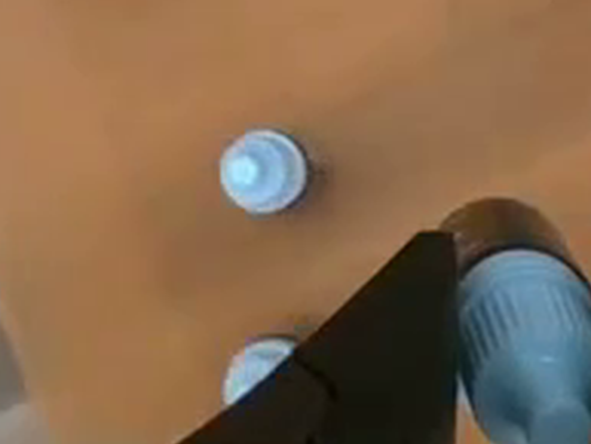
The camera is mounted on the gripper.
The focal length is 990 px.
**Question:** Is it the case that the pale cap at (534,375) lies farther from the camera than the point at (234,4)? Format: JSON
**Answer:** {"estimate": false}

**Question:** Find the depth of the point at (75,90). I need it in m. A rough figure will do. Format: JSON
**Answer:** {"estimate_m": 0.26}

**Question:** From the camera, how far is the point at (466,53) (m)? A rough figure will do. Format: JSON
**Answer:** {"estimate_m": 0.24}

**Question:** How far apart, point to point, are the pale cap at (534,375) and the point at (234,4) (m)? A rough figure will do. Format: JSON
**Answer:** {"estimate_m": 0.18}

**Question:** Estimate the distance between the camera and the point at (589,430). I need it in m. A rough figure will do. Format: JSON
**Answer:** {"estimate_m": 0.09}

